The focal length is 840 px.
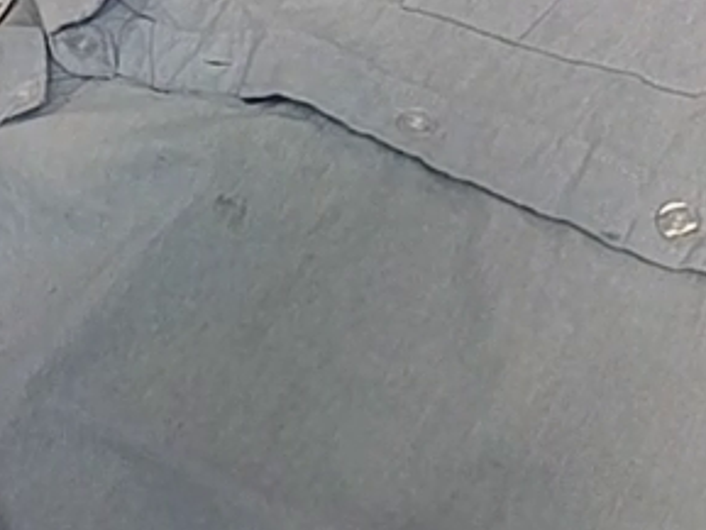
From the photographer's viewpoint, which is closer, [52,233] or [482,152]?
[482,152]

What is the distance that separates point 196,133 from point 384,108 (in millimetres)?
66

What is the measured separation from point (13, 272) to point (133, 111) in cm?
7.3

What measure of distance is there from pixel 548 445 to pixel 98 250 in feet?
0.53

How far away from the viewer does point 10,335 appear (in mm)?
274

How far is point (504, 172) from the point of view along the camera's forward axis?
0.836 ft

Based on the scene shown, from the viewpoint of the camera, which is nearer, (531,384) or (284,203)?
(531,384)

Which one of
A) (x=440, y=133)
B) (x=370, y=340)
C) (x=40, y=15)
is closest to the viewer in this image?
(x=370, y=340)

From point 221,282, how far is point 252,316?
0.65 inches

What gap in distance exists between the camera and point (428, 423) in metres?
0.23

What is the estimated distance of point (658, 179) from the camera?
242 millimetres

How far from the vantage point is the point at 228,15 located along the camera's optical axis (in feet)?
1.02

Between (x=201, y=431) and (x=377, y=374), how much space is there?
2.16 inches

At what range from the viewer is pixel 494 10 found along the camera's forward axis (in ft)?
0.93

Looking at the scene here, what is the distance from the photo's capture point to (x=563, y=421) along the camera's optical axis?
21.8 cm

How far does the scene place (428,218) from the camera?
25.4cm

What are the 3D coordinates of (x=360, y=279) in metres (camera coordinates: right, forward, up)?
(0.002, 0.251, -0.004)

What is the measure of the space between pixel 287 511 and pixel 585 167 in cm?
13.5

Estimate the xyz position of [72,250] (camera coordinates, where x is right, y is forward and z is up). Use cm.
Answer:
(-9.7, 27.9, 0.6)

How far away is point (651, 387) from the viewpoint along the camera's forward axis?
0.710ft

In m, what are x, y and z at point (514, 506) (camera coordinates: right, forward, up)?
(0.043, 0.211, -0.063)

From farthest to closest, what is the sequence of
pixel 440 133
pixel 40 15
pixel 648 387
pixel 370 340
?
1. pixel 40 15
2. pixel 440 133
3. pixel 370 340
4. pixel 648 387

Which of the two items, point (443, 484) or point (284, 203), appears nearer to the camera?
point (443, 484)
